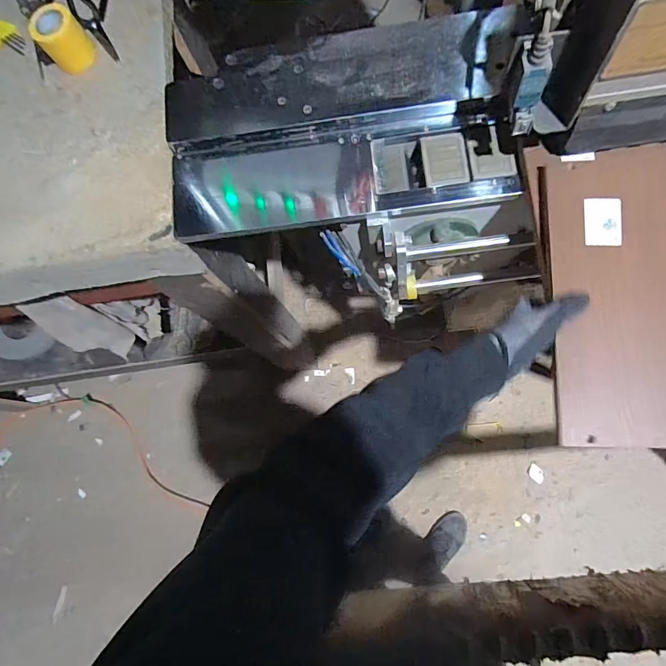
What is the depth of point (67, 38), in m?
0.569
